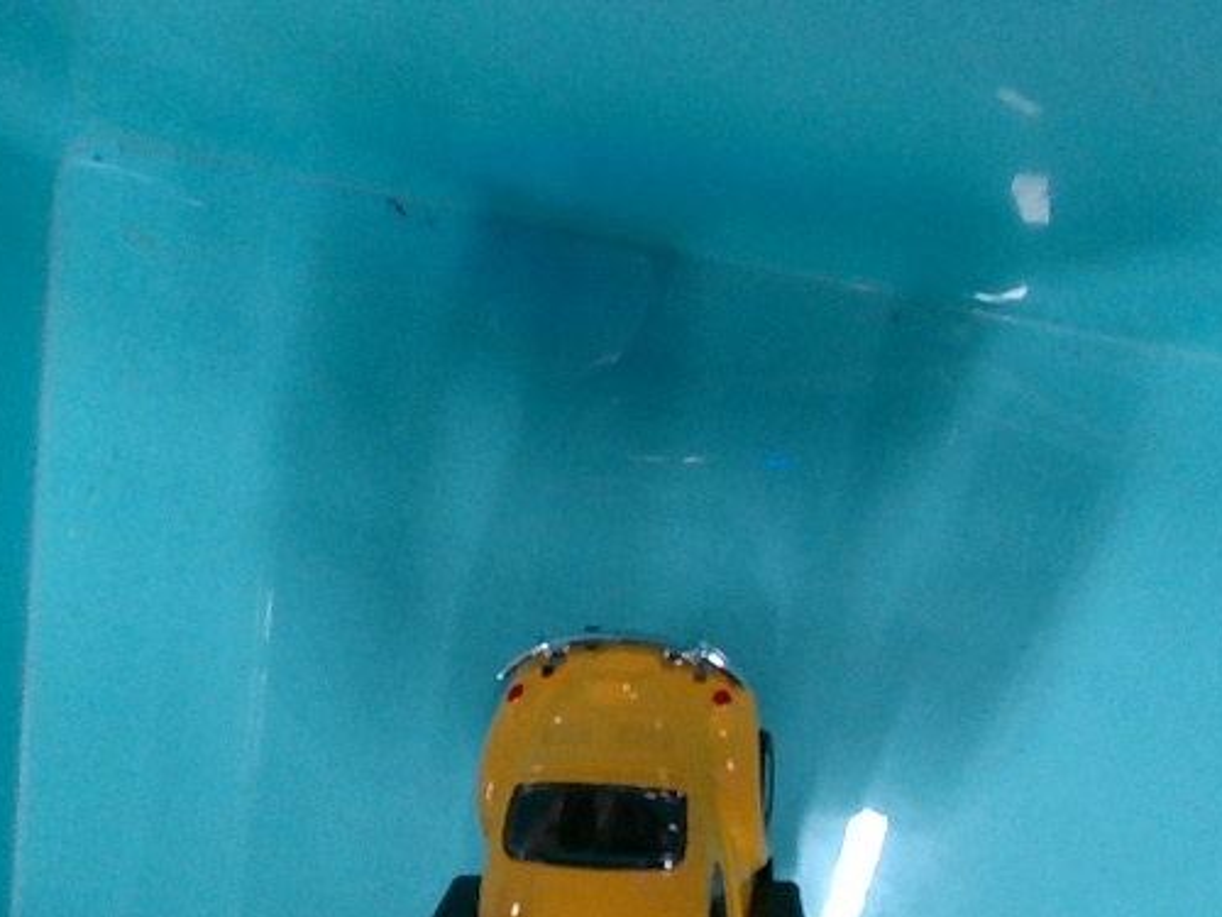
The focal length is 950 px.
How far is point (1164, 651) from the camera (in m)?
0.159
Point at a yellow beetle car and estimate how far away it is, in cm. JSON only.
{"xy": [629, 751], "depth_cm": 13.9}
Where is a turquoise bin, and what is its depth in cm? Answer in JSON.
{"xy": [983, 365], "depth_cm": 15.5}
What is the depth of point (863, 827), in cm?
17.2
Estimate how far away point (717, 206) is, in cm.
13.6
